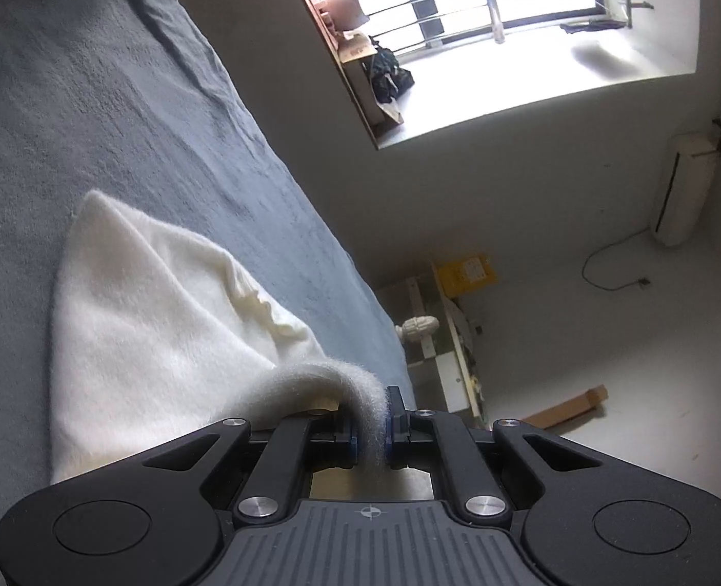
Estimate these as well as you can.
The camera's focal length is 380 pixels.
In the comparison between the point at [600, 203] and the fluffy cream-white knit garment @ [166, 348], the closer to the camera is the fluffy cream-white knit garment @ [166, 348].
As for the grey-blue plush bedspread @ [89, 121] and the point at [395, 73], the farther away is the point at [395, 73].
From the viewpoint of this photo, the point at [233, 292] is 0.36 m away.
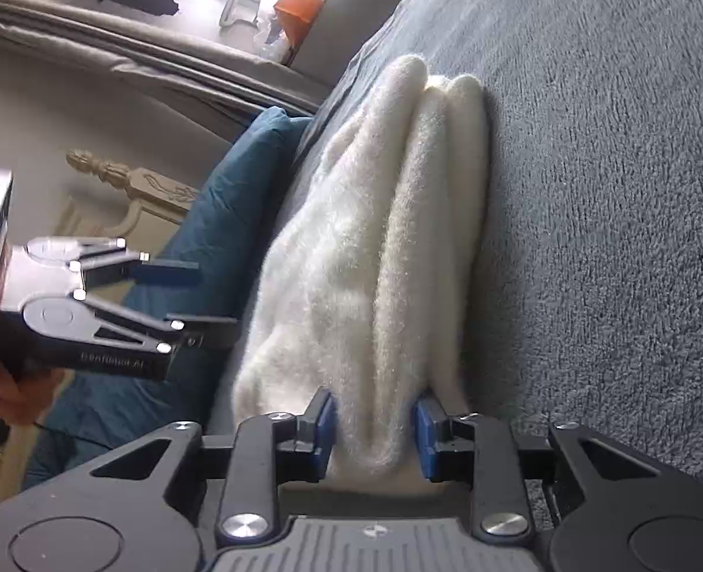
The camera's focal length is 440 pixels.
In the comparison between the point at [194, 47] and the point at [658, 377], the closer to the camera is the point at [658, 377].
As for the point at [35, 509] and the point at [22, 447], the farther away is the point at [22, 447].
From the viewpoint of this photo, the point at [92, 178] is 1.50 m away.
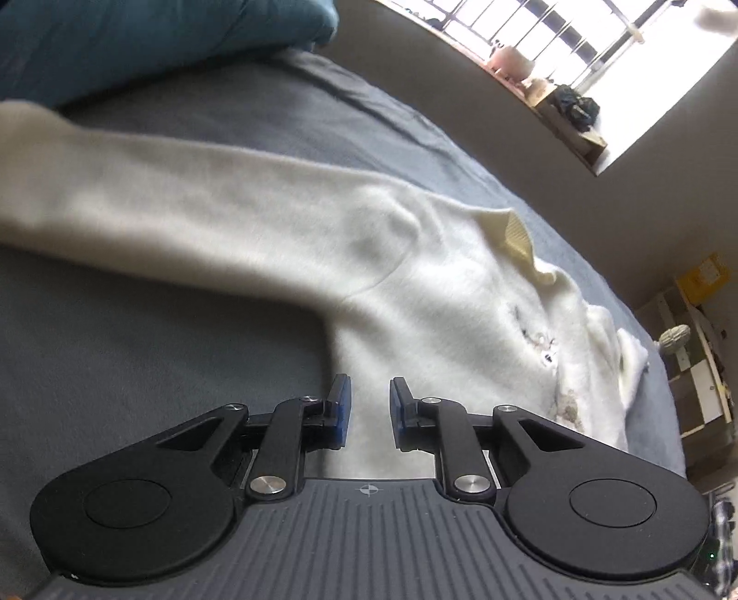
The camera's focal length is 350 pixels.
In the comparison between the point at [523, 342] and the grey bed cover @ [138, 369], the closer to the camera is the grey bed cover @ [138, 369].
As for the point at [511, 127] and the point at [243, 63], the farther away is the point at [511, 127].
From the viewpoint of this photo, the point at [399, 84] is 1.07 m away.
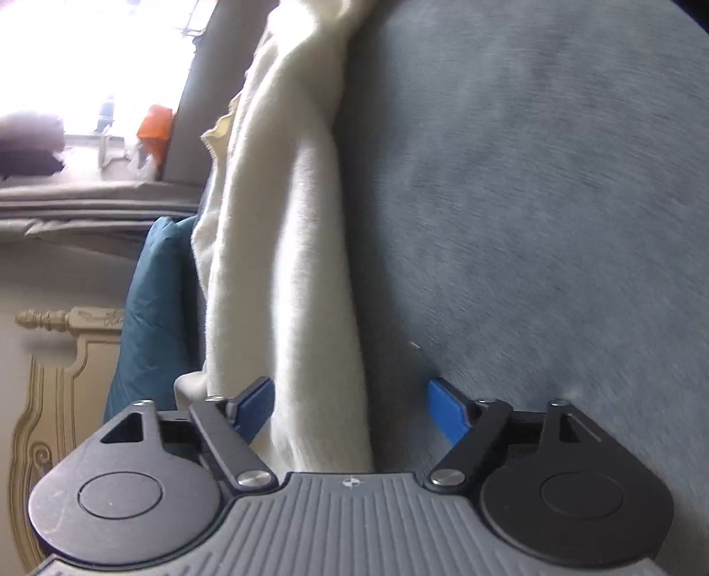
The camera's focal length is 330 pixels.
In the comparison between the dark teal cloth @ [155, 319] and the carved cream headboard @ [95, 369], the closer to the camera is the dark teal cloth.
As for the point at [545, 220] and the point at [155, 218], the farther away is the point at [155, 218].
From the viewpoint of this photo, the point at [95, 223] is 1.03 m away.
